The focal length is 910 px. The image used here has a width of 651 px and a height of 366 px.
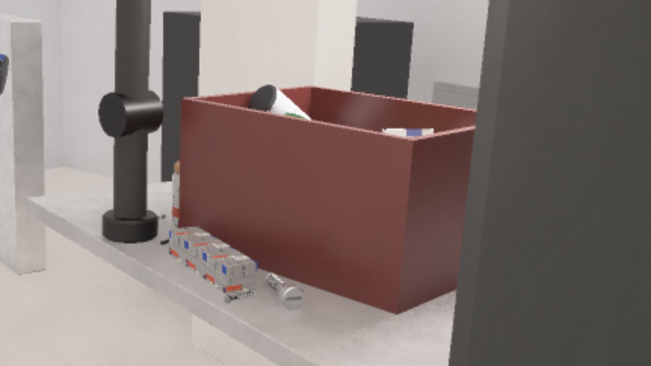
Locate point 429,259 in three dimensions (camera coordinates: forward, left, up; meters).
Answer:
(1.178, -0.133, -0.098)

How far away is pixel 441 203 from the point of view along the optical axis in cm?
117.4

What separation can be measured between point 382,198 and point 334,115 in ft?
1.369

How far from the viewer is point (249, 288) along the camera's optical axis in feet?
3.890

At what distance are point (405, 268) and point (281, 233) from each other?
0.638 feet

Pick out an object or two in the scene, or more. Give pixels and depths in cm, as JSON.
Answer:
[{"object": "box", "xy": [213, 259], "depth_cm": 119.0}, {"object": "bolt", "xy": [287, 292], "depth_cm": 112.2}]

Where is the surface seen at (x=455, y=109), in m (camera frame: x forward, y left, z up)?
(1.383, -0.191, 0.108)

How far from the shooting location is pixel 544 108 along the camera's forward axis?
2.599ft

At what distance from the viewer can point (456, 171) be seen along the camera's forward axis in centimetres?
118.9

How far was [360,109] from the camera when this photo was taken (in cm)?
148.9

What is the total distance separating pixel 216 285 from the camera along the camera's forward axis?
1188 millimetres

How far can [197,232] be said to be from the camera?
51.23 inches

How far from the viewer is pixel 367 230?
1.151 metres

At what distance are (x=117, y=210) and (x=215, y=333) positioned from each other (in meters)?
1.580
